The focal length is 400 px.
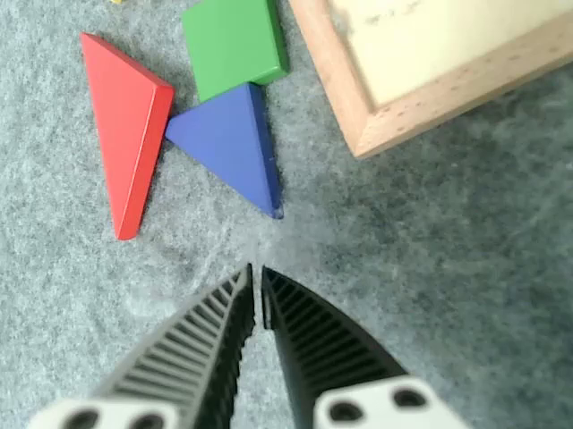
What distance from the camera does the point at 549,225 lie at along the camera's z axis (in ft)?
0.372

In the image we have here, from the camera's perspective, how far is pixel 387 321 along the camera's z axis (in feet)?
0.434

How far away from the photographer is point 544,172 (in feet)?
0.372

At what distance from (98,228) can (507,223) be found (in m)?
0.160

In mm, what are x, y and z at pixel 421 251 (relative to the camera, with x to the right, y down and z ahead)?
(43, 11, 127)

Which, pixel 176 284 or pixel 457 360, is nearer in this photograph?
pixel 457 360

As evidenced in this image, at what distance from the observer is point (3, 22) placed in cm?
20.6

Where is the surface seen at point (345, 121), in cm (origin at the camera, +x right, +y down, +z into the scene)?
(1.9, -3.0, 12.7)

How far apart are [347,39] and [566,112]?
6.6 centimetres

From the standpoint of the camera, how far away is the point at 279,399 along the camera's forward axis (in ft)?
0.492

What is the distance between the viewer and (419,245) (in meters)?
0.128

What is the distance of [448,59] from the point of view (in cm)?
12.0

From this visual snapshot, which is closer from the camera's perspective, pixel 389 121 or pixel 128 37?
pixel 389 121

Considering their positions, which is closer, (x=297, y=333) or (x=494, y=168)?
(x=297, y=333)

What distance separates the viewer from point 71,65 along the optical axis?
7.30 inches

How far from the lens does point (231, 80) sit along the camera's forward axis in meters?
0.145

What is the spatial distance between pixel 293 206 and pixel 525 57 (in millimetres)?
82

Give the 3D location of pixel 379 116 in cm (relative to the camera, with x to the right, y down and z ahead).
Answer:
(2.8, -3.0, 12.2)

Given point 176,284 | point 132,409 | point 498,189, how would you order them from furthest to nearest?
point 176,284, point 498,189, point 132,409

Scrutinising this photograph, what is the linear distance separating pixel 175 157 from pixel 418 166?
0.312 feet

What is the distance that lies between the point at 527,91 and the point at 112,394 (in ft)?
0.424

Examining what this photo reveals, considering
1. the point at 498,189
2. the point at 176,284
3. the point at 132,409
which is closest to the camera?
the point at 132,409

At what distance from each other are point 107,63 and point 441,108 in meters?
0.132
